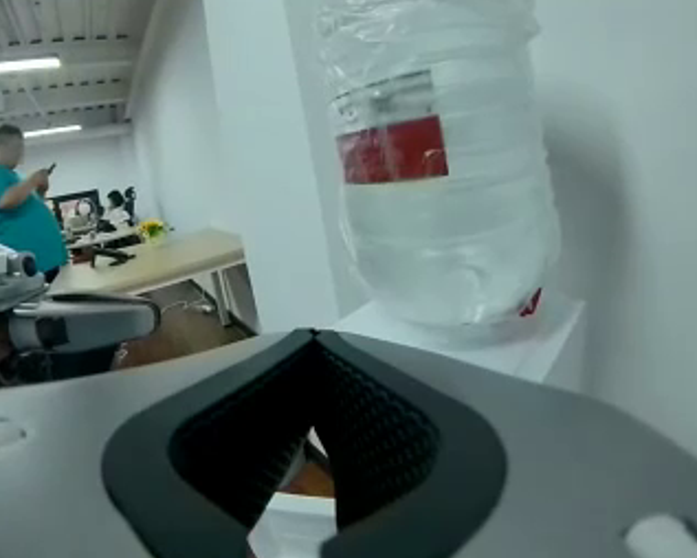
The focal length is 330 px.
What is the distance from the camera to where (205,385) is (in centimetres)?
8.0

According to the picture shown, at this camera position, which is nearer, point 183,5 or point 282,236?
point 282,236

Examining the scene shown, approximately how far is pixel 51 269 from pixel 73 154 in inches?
120.55

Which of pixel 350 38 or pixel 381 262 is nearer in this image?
pixel 350 38

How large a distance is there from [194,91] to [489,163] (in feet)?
6.404

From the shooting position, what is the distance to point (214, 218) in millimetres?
1898

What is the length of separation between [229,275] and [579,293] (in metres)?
1.866

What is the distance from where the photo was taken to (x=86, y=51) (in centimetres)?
236.1

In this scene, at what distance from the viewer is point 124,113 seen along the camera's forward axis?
3452 millimetres

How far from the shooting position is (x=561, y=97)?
0.436 meters

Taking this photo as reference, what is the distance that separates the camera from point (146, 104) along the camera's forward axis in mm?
2606

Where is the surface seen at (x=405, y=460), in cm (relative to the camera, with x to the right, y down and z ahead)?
(1.4, 4.3, 8.0)

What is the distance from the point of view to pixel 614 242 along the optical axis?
464 mm

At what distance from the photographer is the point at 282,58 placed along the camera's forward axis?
25.06 inches

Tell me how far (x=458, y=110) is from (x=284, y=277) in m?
0.752

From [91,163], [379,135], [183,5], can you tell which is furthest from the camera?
[91,163]

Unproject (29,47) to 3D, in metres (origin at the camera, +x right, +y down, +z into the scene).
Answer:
(-3.342, -2.112, 1.972)

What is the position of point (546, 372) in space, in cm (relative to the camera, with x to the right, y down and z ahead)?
(21.1, 11.0, 34.9)

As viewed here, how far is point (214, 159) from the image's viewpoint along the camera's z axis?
64.89 inches

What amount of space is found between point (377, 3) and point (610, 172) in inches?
17.18

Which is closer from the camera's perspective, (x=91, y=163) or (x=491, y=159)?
(x=491, y=159)

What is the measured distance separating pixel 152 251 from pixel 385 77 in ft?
5.830

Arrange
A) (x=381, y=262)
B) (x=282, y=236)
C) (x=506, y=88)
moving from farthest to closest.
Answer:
(x=282, y=236) > (x=381, y=262) > (x=506, y=88)
